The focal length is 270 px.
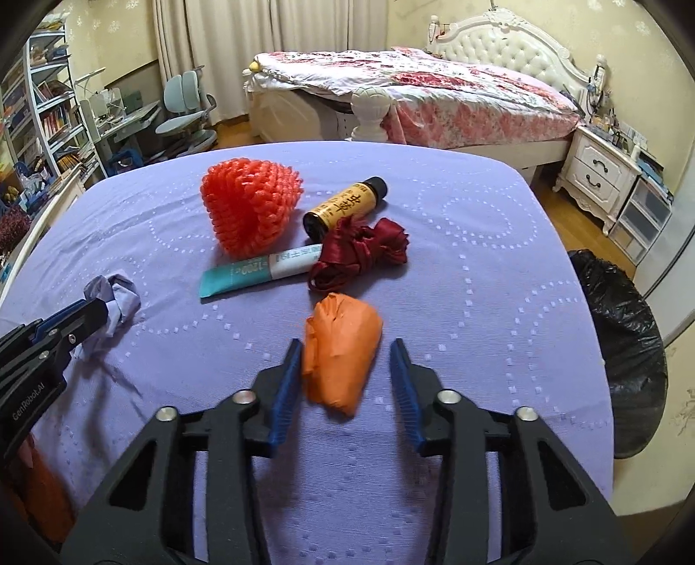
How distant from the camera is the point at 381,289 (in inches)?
5.93

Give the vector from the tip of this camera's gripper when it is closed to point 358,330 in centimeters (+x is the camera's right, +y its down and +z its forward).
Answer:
(0.3, -1.4, -1.2)

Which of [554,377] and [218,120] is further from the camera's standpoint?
[218,120]

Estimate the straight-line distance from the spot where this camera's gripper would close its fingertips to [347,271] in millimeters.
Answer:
44

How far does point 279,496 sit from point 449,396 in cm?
8.2

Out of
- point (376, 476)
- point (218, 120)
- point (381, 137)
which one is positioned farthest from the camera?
point (218, 120)

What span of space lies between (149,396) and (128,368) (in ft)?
0.094

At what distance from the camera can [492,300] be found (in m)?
0.141

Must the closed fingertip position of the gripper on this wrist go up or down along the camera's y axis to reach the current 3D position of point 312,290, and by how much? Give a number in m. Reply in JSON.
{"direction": "up", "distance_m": 0.031}

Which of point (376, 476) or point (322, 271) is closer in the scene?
point (376, 476)

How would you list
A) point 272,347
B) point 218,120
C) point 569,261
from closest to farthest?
point 272,347 < point 569,261 < point 218,120

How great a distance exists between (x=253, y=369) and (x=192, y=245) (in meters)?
0.121

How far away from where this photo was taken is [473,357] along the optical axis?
0.395ft

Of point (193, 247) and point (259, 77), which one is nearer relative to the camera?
point (193, 247)

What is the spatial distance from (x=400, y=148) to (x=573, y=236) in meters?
1.537

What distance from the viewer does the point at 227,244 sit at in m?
0.158

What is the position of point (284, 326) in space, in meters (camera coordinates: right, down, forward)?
(-0.034, 0.024, 0.139)

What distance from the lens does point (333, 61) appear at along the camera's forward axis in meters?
1.073

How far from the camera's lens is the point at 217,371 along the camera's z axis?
121 millimetres

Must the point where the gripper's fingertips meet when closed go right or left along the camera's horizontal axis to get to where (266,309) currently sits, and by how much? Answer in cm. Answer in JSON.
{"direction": "left", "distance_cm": 4.7}

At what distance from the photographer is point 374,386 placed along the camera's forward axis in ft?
0.379

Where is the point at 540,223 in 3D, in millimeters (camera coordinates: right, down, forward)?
(166, -50, 184)

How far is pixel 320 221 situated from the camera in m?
0.162

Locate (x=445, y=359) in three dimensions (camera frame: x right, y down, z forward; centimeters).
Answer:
(4.8, 3.9, 12.1)

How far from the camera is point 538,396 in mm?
102

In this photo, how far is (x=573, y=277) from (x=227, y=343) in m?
0.235

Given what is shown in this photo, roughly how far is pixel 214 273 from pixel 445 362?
5.76 inches
